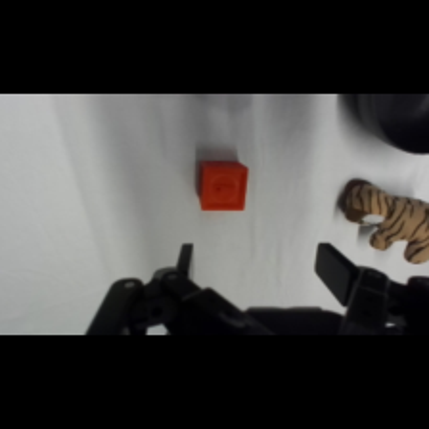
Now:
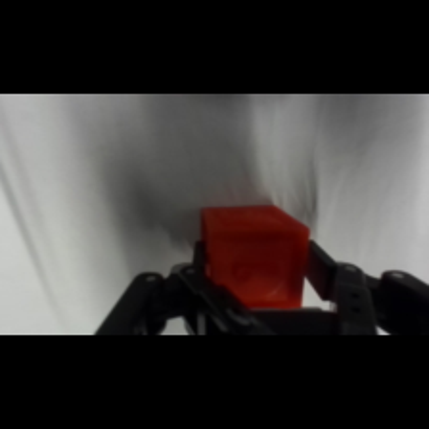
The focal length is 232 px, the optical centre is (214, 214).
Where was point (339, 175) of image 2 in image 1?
[276, 146]
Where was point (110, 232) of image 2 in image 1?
[158, 170]
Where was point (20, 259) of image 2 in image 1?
[112, 182]
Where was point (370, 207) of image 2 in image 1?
[293, 164]
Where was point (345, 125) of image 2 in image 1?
[279, 120]
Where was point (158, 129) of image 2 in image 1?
[185, 118]
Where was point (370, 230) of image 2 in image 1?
[293, 177]
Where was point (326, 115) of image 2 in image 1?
[269, 115]
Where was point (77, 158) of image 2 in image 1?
[145, 130]
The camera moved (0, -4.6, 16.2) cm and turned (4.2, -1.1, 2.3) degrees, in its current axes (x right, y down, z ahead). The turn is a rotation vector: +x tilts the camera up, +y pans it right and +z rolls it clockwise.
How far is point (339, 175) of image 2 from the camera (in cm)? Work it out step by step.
Same point in image 1: (276, 146)
Lens distortion: small
Without the rotation = (276, 146) rotated by (-4.2, 1.1, -2.3) degrees = (277, 161)
Disparity in x = 277 - 339 = -62 px
Pixels from centre = 277 - 214 = 63 px
Depth = (focal length * move right - pixels from centre * move ahead) / disparity = (232 * 0 - 63 * 16.2) / (-62) = (0 - 1020.6) / (-62) = -1020.6 / (-62) = 16.5 cm
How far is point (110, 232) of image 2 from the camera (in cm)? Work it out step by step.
Same point in image 1: (158, 170)
Lens distortion: small
Without the rotation = (158, 170) rotated by (-4.2, 1.1, -2.3) degrees = (162, 190)
Disparity in x = 162 - 110 = 52 px
Pixels from centre = 162 - 214 = -52 px
Depth = (focal length * move right - pixels from centre * move ahead) / disparity = (232 * 0 - (-52) * 16.2) / 52 = (0 - (-842.4)) / 52 = 842.4 / 52 = 16.2 cm
